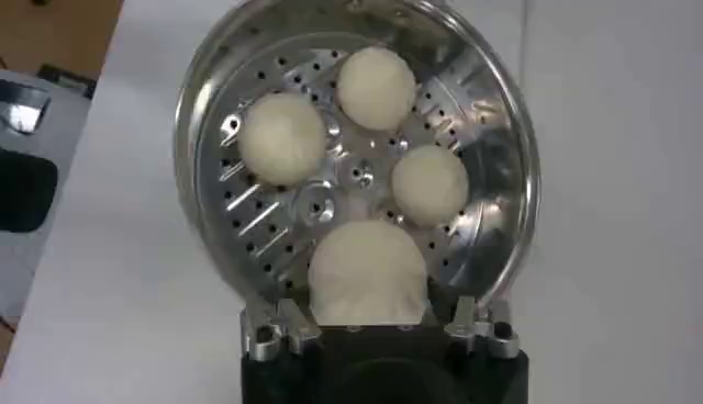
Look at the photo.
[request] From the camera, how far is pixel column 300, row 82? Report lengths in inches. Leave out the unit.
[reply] 13.3
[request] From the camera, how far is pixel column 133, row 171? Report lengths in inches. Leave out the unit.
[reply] 16.6
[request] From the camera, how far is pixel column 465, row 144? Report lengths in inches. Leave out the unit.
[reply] 14.2
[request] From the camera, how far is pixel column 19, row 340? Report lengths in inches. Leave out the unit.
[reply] 14.5
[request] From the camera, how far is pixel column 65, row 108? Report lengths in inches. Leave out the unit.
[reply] 33.5
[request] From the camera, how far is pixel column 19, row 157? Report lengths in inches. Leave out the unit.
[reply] 29.6
